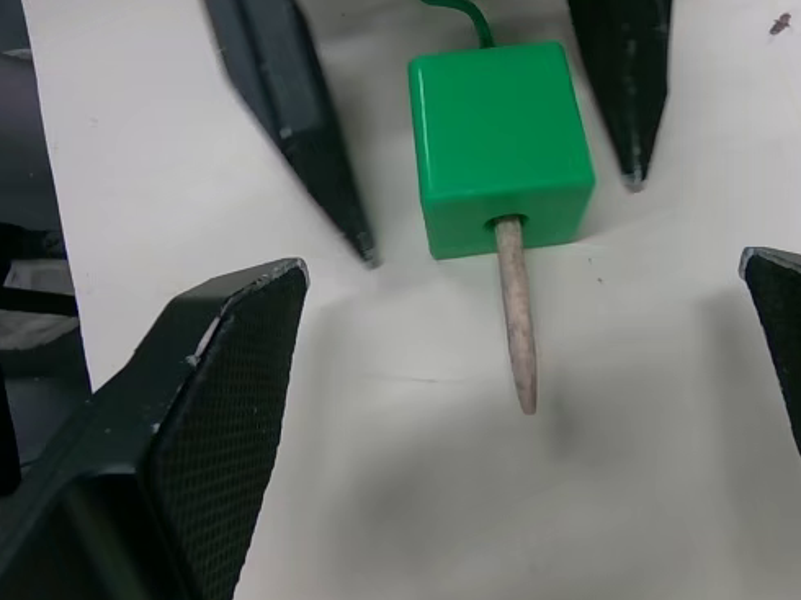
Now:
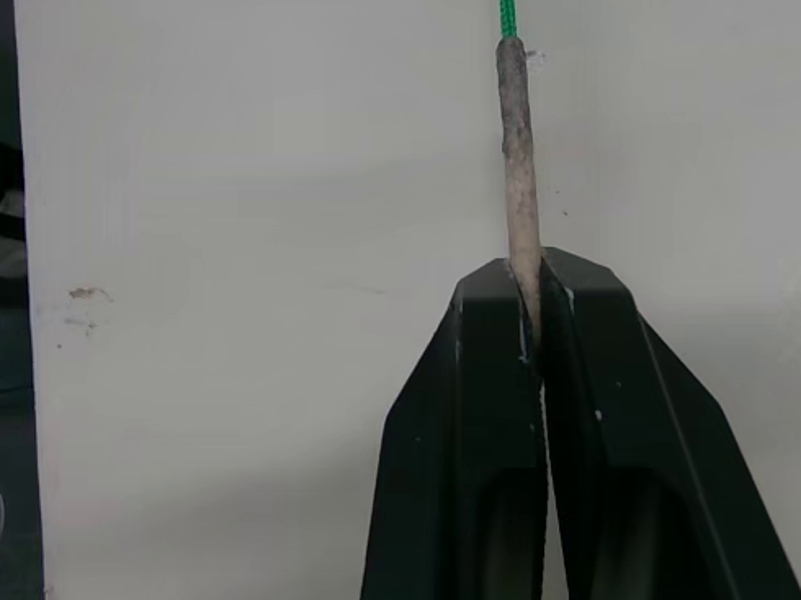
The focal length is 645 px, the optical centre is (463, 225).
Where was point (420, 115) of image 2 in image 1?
hidden
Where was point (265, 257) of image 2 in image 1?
[326, 363]
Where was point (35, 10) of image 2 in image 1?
[65, 137]
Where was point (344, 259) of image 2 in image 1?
[403, 356]
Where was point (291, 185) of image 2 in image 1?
[342, 288]
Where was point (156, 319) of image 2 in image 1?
hidden
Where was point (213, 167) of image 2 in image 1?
hidden
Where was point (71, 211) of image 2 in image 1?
[128, 338]
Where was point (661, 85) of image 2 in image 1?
[686, 147]
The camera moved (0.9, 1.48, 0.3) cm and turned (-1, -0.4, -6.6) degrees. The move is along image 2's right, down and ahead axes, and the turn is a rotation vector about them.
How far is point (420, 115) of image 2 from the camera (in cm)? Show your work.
In image 1: hidden, so can't triangulate
Depth ≈ 12.5 cm
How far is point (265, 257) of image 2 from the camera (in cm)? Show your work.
In image 1: (326, 363)
Lens distortion: small
Without the rotation = (326, 363) rotated by (1, 0.4, 6.6) degrees = (317, 335)
Parallax in y = 335 − 257 = 78 px
Pixels from centre = 335 − 225 = 110 px
Depth = (focal length × move down − pixels from centre × move ahead) / parallax = (645 × 1.48 − 110 × 0.3) / 78 = (954.6 − 33) / 78 = 921.6 / 78 = 11.8 cm
